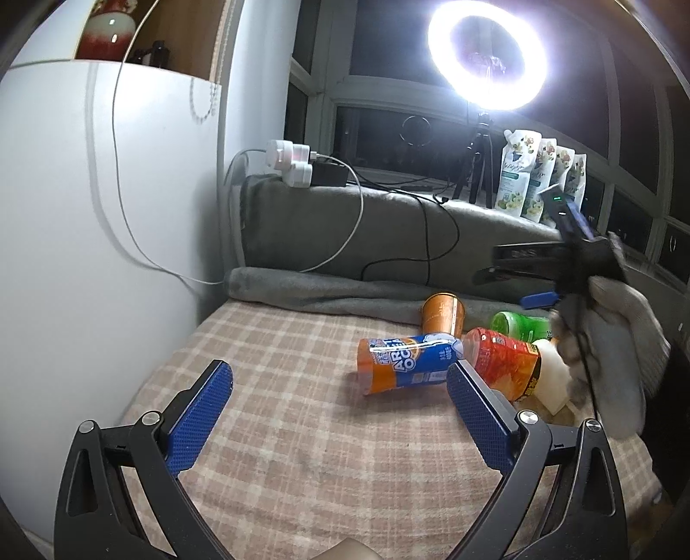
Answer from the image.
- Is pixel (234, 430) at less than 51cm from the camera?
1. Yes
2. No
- 1
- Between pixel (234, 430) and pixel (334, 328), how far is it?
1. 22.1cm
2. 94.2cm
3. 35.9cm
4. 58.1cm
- 1
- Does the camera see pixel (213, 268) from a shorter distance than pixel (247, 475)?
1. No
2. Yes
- 1
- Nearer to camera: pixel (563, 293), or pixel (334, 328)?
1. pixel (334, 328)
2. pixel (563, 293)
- 2
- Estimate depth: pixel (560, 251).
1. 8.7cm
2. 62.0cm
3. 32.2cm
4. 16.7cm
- 4
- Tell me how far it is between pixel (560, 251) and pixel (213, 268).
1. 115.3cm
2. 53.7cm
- 2
